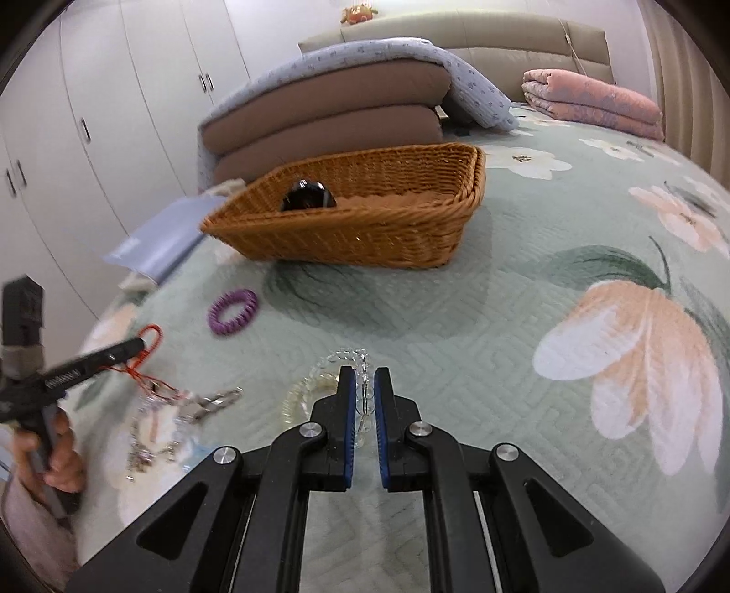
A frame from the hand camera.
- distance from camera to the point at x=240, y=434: 14.9 cm
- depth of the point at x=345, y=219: 18.1 cm
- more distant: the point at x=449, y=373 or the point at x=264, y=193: the point at x=264, y=193
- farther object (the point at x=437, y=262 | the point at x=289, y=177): the point at x=289, y=177
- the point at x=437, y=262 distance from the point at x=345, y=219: 7.9 cm
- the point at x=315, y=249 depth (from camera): 23.5 cm
